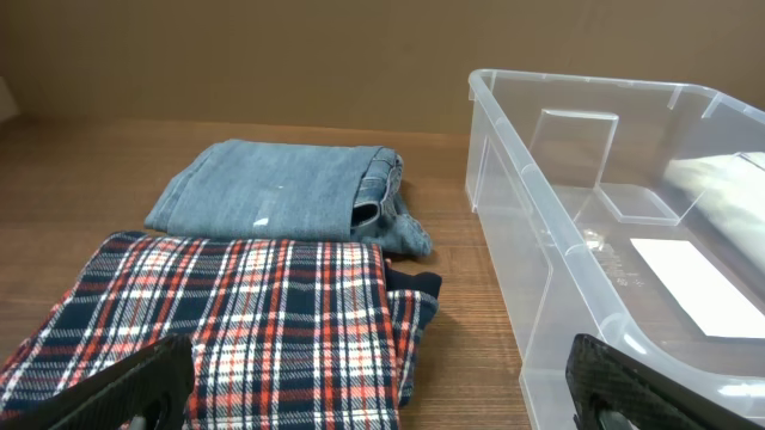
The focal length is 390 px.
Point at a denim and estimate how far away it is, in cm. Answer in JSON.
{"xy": [306, 192], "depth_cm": 36.3}
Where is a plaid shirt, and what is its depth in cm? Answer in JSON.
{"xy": [277, 303], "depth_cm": 25.5}
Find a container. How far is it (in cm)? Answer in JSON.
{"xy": [614, 161], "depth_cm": 47.9}
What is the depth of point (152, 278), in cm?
27.1
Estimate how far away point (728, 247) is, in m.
0.379
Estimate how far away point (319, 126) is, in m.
0.614
